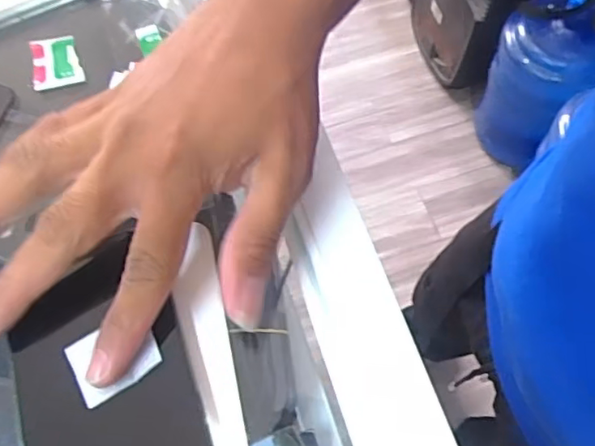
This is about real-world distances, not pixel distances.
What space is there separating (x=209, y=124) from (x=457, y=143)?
137.5 cm

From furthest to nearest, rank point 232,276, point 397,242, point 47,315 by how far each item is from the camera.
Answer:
point 397,242
point 47,315
point 232,276

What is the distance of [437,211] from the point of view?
1437 mm

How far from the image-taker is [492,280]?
1.280 feet

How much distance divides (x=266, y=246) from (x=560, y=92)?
45.04 inches

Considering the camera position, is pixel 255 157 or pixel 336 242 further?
pixel 336 242

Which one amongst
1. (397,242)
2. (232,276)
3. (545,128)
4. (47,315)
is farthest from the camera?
(397,242)

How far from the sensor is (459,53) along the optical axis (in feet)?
4.79

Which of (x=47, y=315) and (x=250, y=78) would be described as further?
(x=47, y=315)

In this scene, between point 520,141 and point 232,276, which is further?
point 520,141

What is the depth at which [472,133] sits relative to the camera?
4.997 ft

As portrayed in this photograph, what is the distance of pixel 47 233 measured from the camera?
0.23 metres

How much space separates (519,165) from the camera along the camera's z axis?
4.650ft

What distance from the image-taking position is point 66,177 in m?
0.24

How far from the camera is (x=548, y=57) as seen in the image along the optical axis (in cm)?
119.6

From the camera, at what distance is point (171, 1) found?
0.59m

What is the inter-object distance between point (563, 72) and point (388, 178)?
1.547 feet

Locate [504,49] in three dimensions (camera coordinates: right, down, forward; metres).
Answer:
(0.463, -0.389, 1.272)

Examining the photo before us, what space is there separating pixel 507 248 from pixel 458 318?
24.9cm

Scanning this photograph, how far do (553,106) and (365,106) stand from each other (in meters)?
0.50

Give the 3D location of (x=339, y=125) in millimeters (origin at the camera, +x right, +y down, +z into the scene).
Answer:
(112, -263, 1531)

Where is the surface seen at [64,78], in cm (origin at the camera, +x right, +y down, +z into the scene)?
(-12.8, -7.9, 31.1)

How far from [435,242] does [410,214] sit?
0.09 m
